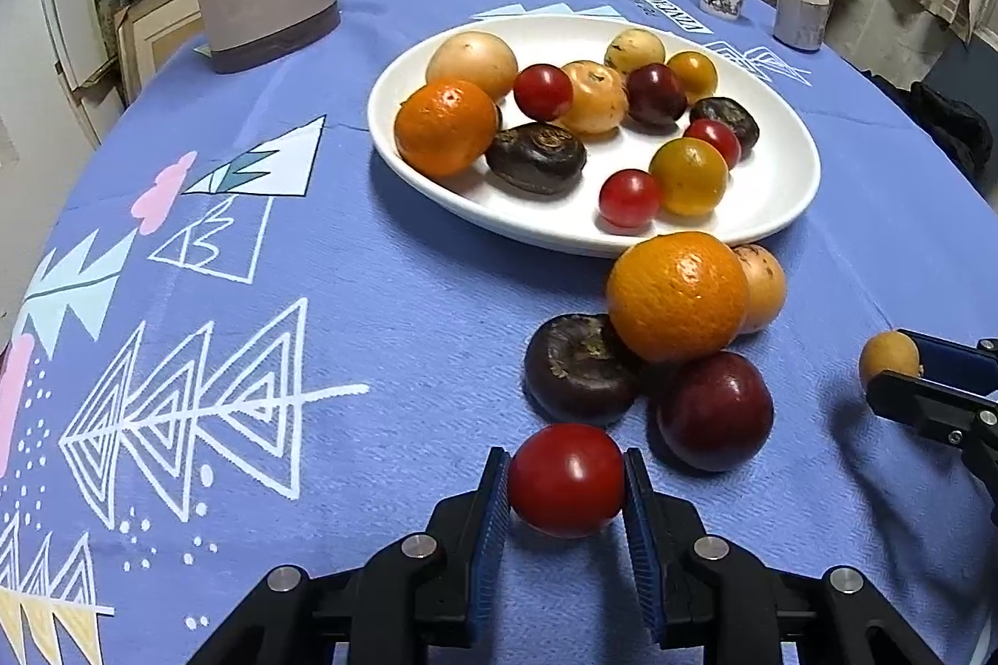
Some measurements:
Question: How far off is the red tomato from whoever took this picture?
Answer: 103 mm

Question: What's the minimum gripper opening that fits around the red tomato?
Answer: 29 mm

Question: Which of these two is further from the camera: the can, the dark red plum?
Answer: The can

Question: How far is the red tomato at column 567, row 481 from the dark purple fruit at column 580, row 370?
Answer: 50 mm

Question: camera to the yellow-brown fruit at column 888, row 357 distance pls
Answer: 140 mm

